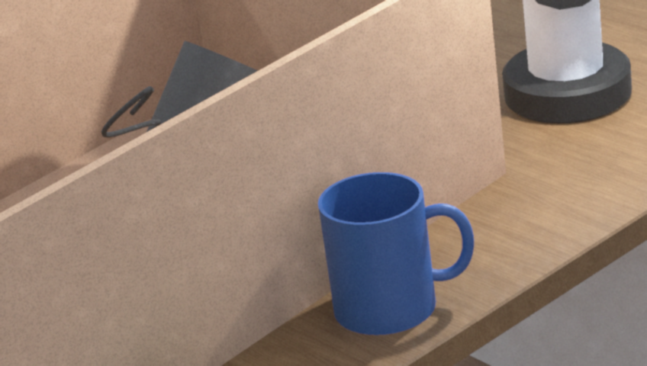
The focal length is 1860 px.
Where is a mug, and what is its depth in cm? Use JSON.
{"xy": [384, 252], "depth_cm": 147.4}
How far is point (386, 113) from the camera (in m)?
1.574
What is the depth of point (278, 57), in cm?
186.7
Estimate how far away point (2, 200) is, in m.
1.796
